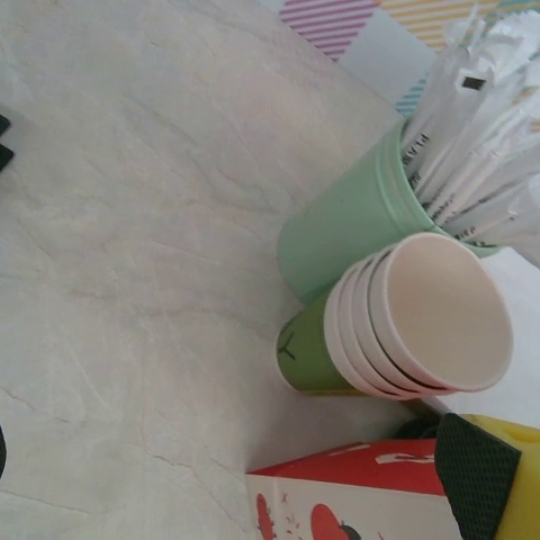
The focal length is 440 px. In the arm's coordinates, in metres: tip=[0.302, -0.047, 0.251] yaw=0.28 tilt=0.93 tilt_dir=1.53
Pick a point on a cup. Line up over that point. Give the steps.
Cup: at (439, 312)
Where the gripper would land: (84, 454)
Error right in the image ≈ 0.198 m
Error up in the image ≈ 0.083 m
Image right, in the arm's axes = (cos(yaw), sin(yaw)) = (cos(0.28), sin(0.28)) = (0.961, 0.276)
Image up, in the arm's axes = (-sin(yaw), cos(yaw)) = (-0.276, 0.961)
Move = error right * image right + error up * image up = 0.198 * (0.961, 0.276) + 0.083 * (-0.276, 0.961) = (0.167, 0.134) m
Goal = tip + move = (0.302, -0.047) + (0.167, 0.134) = (0.469, 0.087) m
Length of the move = sqrt(0.167^2 + 0.134^2) = 0.214 m
Lined up to begin with (within 0.02 m)? 0.214 >= 0.02, so no
